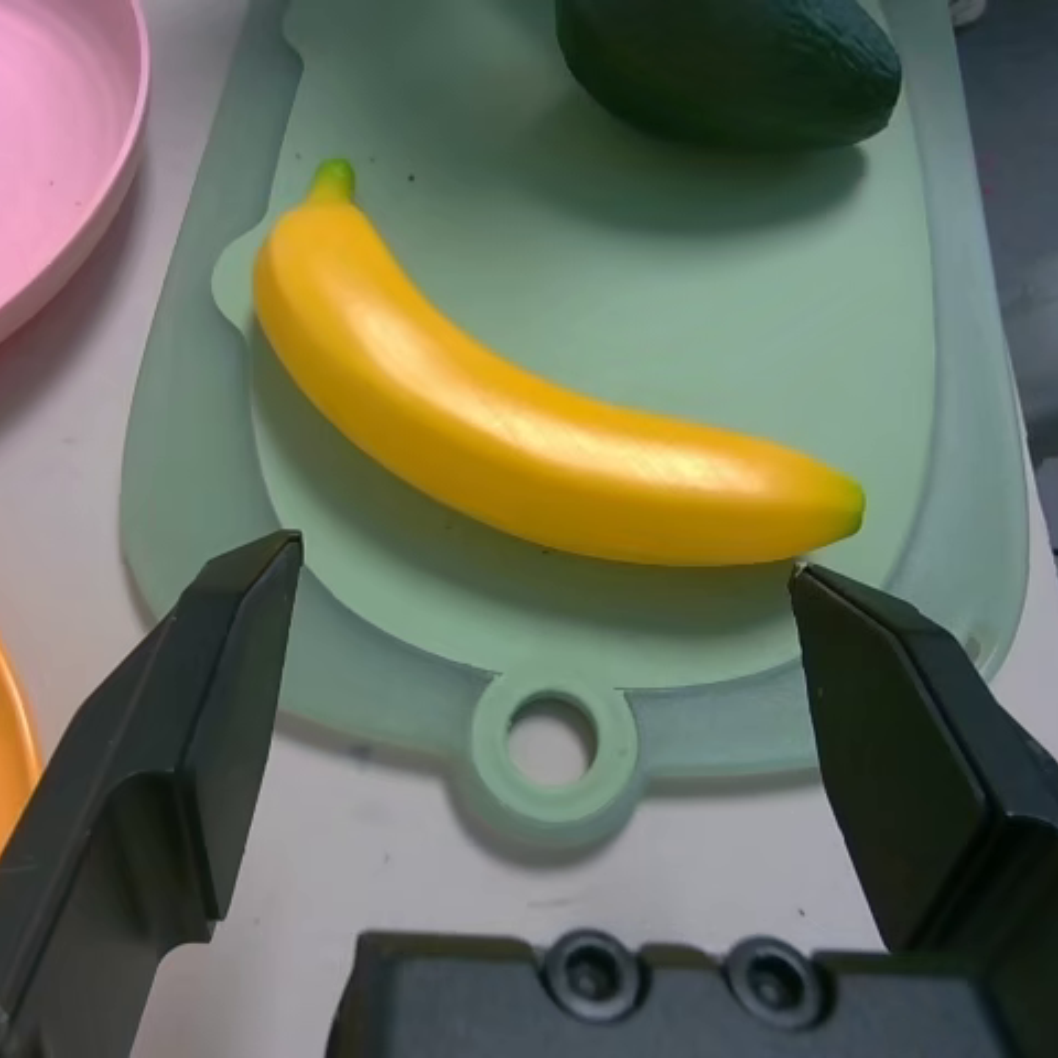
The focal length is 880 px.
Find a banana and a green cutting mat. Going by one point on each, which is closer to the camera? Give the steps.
Banana: pixel (541, 428), depth: about 18.5 cm
Green cutting mat: pixel (918, 331), depth: about 22.6 cm
Compare the depths: 18.5 < 22.6
Closer to the camera: banana
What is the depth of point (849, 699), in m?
0.107
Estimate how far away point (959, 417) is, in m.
0.216
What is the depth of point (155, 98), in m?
0.263
